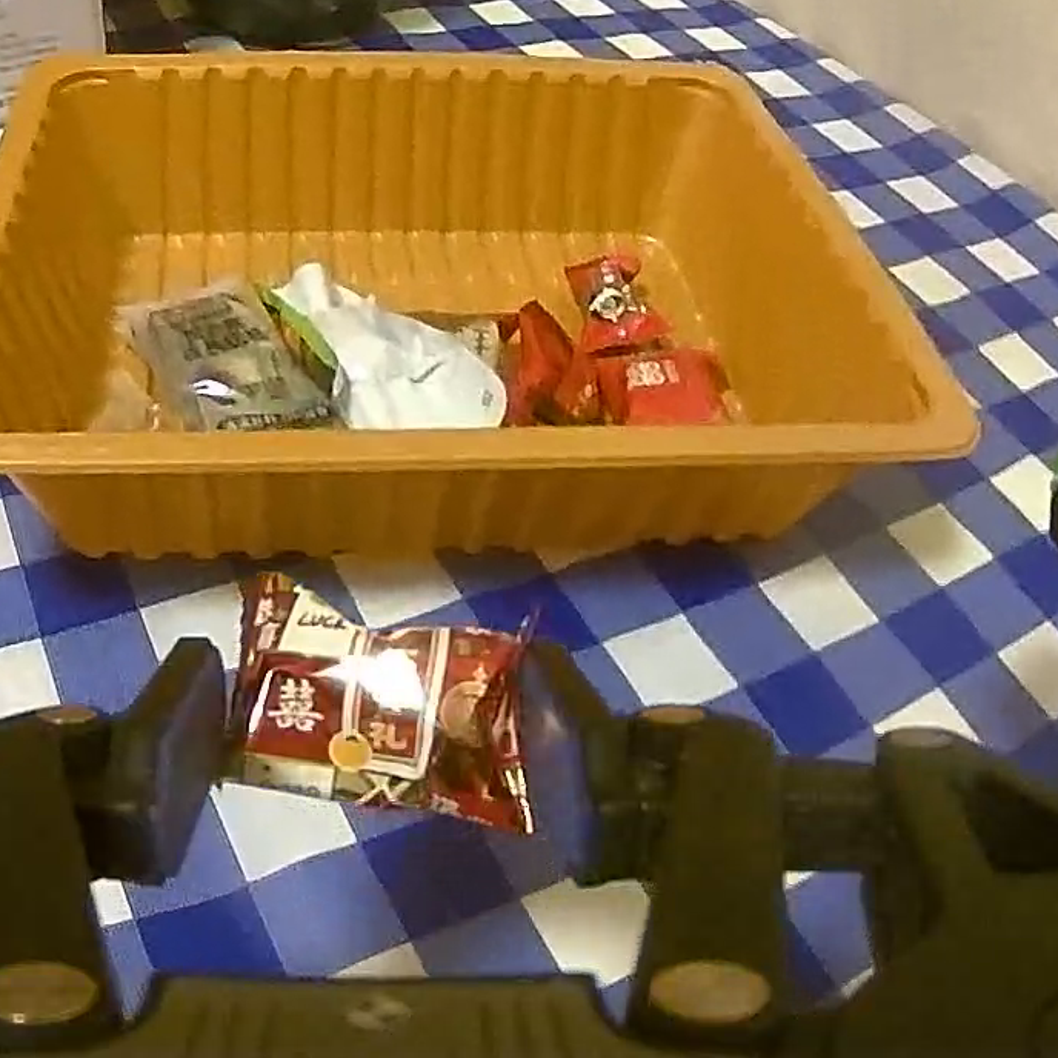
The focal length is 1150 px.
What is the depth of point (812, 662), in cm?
29.7
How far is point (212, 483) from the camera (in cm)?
28.0
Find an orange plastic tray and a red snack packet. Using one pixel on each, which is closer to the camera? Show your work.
Orange plastic tray: pixel (451, 186), depth: about 43.5 cm
Red snack packet: pixel (340, 706), depth: about 15.2 cm
Comparison: 15.2 < 43.5
Answer: red snack packet
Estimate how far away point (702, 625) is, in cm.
30.7
